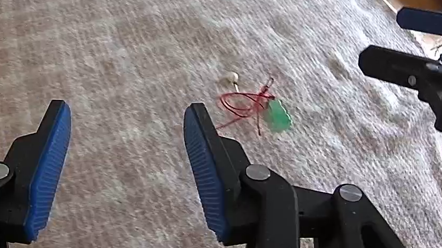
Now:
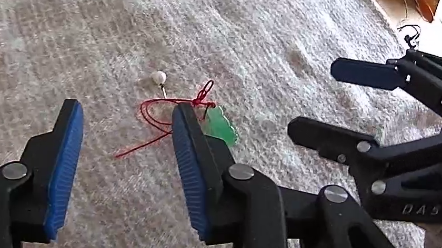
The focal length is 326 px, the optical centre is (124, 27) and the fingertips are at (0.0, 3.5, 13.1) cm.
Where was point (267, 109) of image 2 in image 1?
[313, 102]
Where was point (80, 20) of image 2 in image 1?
[169, 35]
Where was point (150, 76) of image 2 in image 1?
[225, 76]
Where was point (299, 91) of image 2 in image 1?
[338, 90]
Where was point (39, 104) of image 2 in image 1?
[144, 96]
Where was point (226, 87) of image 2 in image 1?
[282, 85]
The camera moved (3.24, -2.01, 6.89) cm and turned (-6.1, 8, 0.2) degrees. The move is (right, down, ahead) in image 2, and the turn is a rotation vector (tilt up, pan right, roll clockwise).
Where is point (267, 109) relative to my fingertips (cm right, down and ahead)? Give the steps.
In image 1: (313, 102)
Lens distortion: too large to triangulate
Depth by eye: about 22.1 cm
Right of the camera: about 10.6 cm
Down from the camera: about 6.1 cm
Offset = (right, down, depth) - fingertips = (10.6, 6.1, 22.1) - (0.0, 3.5, 13.1) = (10.6, 2.6, 9.0) cm
Between the fingers? no
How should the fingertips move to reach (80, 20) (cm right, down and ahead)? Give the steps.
In image 1: (169, 35)
Lens distortion: small
With the camera's turn undone = (169, 35) rotated by (6.1, -8, -0.2) degrees = (123, 0)
Parallax in x = 123 - 80 = 43 px
Pixels from centre = 123 - 124 = -1 px
Depth = (focal length * move right - pixels from centre * move ahead) / parallax = (326 * 3.24 - (-1) * 6.89) / 43 = (1056.24 - (-6.89)) / 43 = 1063.13 / 43 = 24.7 cm
Right of the camera = (x - centre x) * depth / focal length = (80 - 124) * 24.7 / 326 = -3.3 cm
Down from the camera = (y - centre y) * depth / focal length = (20 - 27) * 24.7 / 326 = -0.5 cm
Offset = (right, down, depth) - fingertips = (-3.3, -0.5, 24.7) - (0.0, 3.5, 13.1) = (-3.3, -4.0, 11.6) cm
Between the fingers? no
